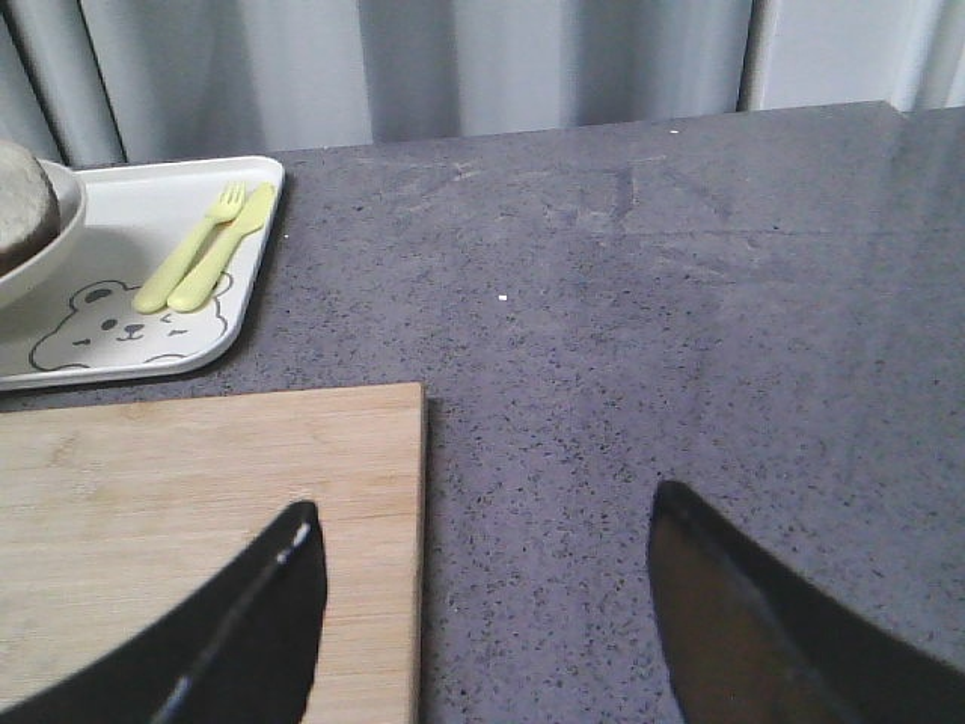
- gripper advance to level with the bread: 0.35 m
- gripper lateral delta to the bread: Left: 0.28 m
